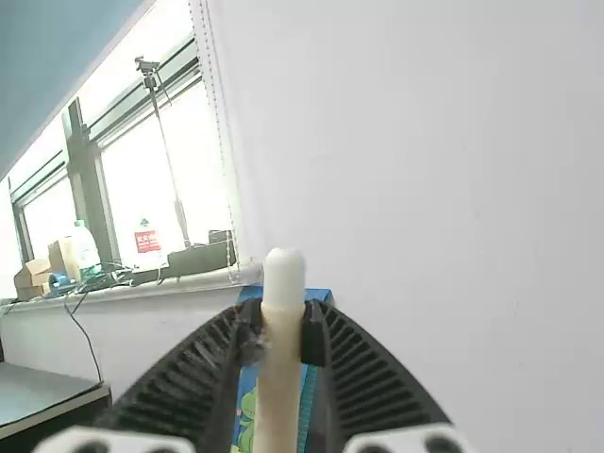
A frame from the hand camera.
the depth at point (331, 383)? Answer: 9.3 cm.
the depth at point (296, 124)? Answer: 62.6 cm.
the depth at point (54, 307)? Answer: 147.5 cm.
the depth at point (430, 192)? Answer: 50.0 cm.
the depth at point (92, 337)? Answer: 128.6 cm.
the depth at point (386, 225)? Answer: 54.6 cm.
